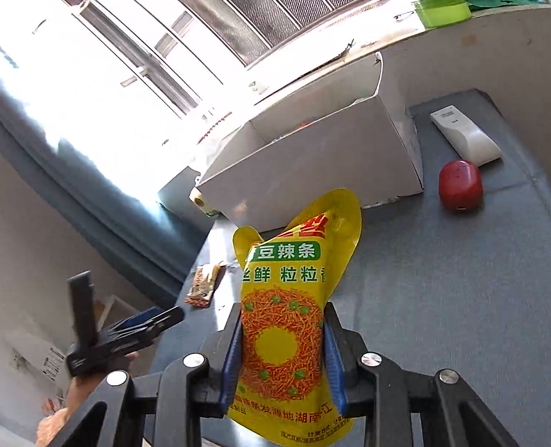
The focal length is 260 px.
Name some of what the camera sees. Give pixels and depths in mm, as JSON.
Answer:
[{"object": "white remote", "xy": [464, 135], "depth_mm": 223}, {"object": "white box", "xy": [319, 161], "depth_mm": 268}, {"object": "blue table", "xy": [476, 311], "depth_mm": 143}, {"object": "red case", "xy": [460, 184], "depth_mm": 196}, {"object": "packet", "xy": [204, 283], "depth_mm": 392}, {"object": "yellow spicy-strip pouch", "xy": [291, 302], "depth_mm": 102}]

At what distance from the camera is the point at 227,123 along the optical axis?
0.70 m

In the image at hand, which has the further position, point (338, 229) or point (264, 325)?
point (338, 229)

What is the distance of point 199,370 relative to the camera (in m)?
0.07

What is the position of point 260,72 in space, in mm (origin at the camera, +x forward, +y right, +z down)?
(835, -56, -548)

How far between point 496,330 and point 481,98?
36.3 centimetres

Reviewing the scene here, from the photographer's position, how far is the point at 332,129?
0.771ft

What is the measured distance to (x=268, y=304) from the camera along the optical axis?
0.10 m

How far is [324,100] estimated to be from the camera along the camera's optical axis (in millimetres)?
406

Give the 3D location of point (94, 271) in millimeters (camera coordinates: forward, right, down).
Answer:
(887, -752, 184)

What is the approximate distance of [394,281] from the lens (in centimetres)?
21.1

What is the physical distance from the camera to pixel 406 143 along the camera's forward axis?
0.23 m

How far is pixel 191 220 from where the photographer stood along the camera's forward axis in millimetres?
810

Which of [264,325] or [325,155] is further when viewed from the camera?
[325,155]

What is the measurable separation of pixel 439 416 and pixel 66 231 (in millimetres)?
1200

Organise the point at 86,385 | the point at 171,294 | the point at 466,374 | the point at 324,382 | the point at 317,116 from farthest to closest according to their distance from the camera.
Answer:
the point at 171,294 > the point at 317,116 > the point at 86,385 > the point at 466,374 > the point at 324,382

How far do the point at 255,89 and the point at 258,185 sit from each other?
1.739 ft

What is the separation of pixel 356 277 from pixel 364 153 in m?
0.12
